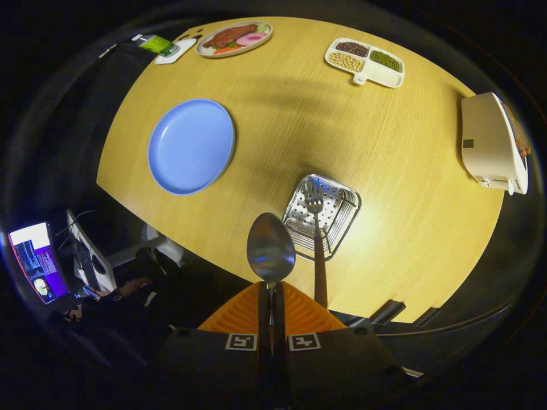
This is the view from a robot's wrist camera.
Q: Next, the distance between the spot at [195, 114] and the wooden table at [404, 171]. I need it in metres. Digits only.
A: 0.397
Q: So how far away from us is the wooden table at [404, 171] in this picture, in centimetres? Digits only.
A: 24.3
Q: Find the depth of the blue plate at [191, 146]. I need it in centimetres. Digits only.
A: 32.3
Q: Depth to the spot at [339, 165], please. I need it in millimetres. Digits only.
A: 270
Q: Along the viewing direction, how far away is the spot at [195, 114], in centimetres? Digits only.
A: 30.5
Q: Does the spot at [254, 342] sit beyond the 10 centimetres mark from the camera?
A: nope
